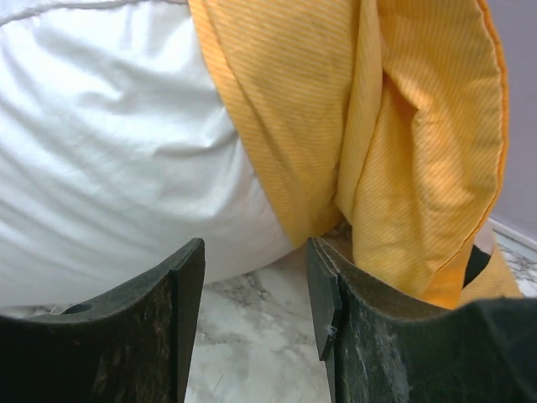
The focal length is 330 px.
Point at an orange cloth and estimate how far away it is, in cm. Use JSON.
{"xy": [366, 105], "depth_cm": 18.4}
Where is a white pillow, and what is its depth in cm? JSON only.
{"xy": [126, 165], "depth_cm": 17.4}
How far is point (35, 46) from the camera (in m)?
0.156
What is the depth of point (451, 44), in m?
0.153
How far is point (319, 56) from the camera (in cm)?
16.1
